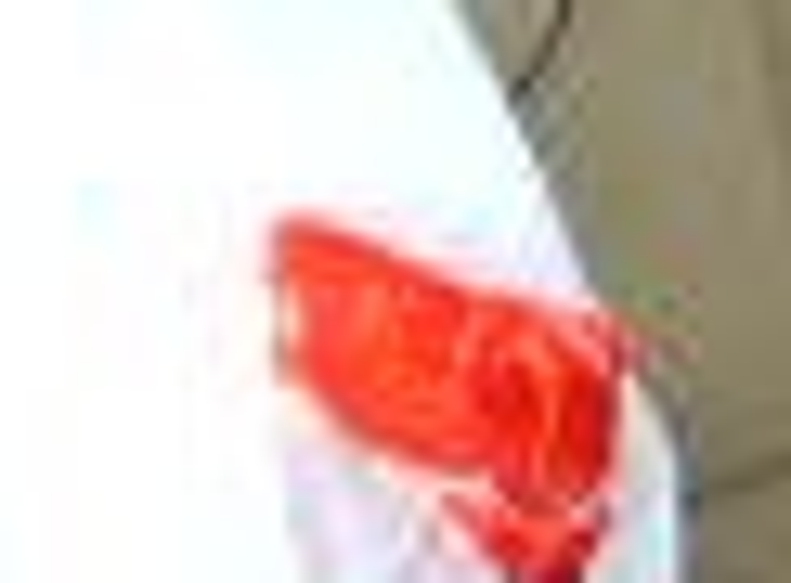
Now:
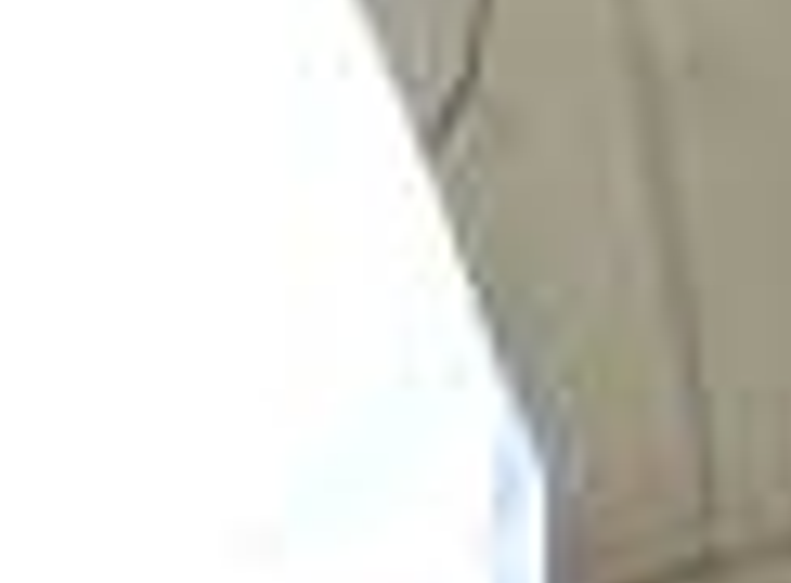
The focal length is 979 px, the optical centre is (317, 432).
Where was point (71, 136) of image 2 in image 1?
[133, 195]
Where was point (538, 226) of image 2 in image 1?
[644, 100]
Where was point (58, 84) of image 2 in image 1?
[110, 136]
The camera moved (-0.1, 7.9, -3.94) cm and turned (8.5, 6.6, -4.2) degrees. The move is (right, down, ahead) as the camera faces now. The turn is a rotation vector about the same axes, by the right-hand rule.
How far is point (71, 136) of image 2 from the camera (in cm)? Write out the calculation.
Same point in image 1: (133, 195)
Lens distortion: too large to triangulate
Depth by eye ≈ 37.5 cm
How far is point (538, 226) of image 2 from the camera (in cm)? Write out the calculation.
Same point in image 1: (644, 100)
Lens distortion: too large to triangulate
Depth by eye ≈ 160.5 cm
